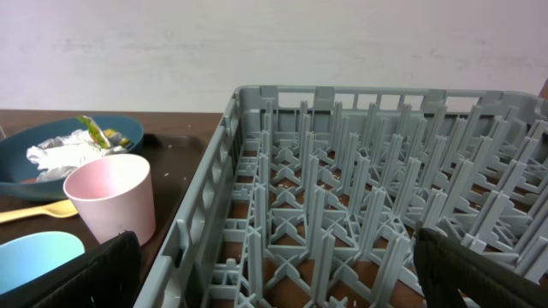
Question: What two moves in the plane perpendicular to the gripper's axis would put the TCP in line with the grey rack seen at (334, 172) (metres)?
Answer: Aligning the claw with the grey rack seen at (334, 172) in the tool frame takes 0.092 metres to the right and 0.129 metres down.

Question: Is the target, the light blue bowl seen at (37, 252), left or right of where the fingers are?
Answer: Left for the light blue bowl seen at (37, 252).

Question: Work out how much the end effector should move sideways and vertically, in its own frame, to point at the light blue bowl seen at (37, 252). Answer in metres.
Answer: Go 0.175 metres to the left and 0.082 metres down.

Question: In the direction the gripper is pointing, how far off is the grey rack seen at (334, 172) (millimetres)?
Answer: 297 millimetres from the fingertips.

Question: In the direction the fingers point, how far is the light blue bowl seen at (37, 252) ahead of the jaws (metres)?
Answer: Roughly 0.083 metres.

